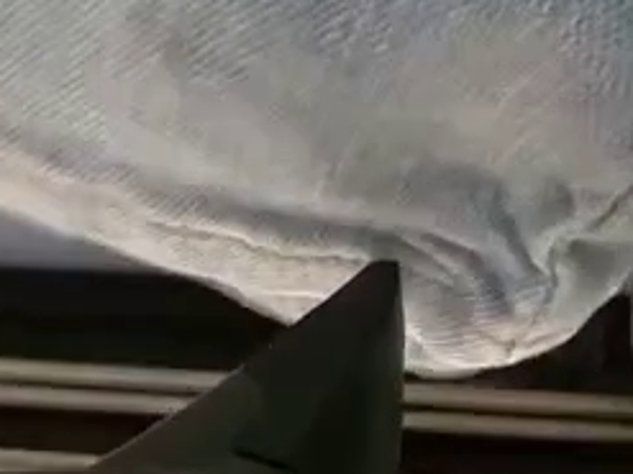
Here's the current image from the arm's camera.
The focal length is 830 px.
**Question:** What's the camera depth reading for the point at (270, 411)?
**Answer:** 7.0 centimeters

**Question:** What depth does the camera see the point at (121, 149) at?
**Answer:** 12.3 centimeters

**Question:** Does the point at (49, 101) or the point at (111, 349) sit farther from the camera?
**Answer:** the point at (111, 349)

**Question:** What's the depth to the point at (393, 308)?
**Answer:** 9.4 centimeters

